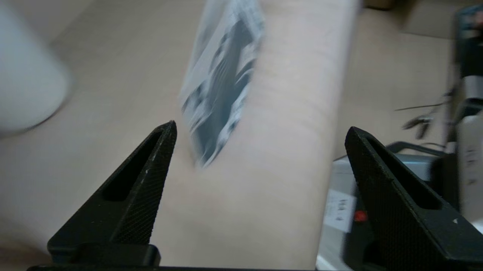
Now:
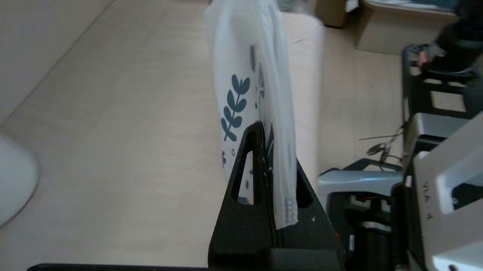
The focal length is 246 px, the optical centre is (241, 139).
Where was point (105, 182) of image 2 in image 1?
[128, 96]
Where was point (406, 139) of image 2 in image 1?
[452, 107]
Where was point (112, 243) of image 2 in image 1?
[130, 146]
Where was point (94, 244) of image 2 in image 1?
[113, 145]
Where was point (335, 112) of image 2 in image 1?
[372, 97]
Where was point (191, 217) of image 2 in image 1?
hidden
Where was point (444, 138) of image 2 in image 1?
out of view
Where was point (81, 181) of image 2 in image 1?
[107, 95]
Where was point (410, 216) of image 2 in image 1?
[447, 186]
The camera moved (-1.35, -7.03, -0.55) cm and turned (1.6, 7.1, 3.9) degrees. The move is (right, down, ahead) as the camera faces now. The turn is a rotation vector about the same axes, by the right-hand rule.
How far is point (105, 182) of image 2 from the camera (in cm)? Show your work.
Same point in image 1: (128, 96)
Lens distortion: small
Corrected for the turn = (128, 96) rotated by (-1.6, -7.1, -3.9) degrees = (87, 110)
Disparity in y = 110 − 182 = -72 px
Pixels from centre = 110 − 139 = -29 px
Depth = (focal length × move down − pixels from centre × move ahead) ÷ disparity = (246 × (-7.03) − (-29) × (-0.55)) ÷ (-72) = (-1729.38 − 15.95) ÷ (-72) = -1745.33 ÷ (-72) = 24.2 cm
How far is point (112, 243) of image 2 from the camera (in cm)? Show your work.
Same point in image 1: (130, 146)
Lens distortion: small
Corrected for the turn = (130, 146) rotated by (-1.6, -7.1, -3.9) degrees = (92, 163)
Disparity in y = 163 − 243 = -80 px
Pixels from centre = 163 − 139 = 24 px
Depth = (focal length × move down − pixels from centre × move ahead) ÷ disparity = (246 × (-7.03) − 24 × (-0.55)) ÷ (-80) = (-1729.38 − (-13.2)) ÷ (-80) = -1716.18 ÷ (-80) = 21.5 cm
